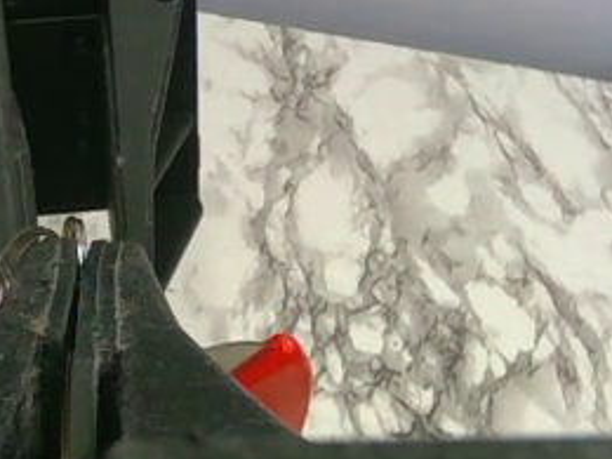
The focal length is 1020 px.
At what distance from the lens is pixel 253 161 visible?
0.68m

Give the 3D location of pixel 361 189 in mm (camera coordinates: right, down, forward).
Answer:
(34, -28, 699)

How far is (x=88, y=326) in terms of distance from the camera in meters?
0.12

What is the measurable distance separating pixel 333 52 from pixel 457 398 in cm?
30.4

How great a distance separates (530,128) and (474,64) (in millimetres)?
76

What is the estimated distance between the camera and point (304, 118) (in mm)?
731

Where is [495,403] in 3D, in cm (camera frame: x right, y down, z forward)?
(10.4, 9.7, 61.6)

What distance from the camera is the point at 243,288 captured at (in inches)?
23.91

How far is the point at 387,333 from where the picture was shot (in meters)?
0.62

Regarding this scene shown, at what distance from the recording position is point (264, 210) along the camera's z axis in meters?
0.66

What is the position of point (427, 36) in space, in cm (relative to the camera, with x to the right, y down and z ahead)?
(10.0, -16.5, 88.6)

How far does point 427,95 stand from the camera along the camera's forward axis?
79.6 cm

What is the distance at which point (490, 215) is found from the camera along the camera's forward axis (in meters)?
0.73

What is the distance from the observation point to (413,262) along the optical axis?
670 mm

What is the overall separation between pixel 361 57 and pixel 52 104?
0.59 metres

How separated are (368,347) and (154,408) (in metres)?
0.53

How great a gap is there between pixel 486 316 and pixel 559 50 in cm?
34.9
